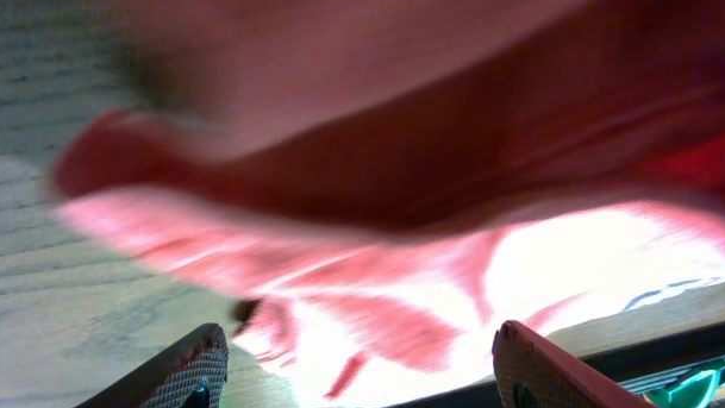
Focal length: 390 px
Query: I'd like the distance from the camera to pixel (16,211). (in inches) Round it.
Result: 3 inches.
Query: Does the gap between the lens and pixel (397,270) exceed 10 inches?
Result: Nope.
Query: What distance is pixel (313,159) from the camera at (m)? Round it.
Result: 0.09 meters.
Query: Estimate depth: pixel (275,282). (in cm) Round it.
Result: 12 centimeters.
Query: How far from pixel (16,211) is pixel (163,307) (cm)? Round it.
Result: 5 centimeters.
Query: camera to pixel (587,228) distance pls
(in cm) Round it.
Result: 13 centimeters.
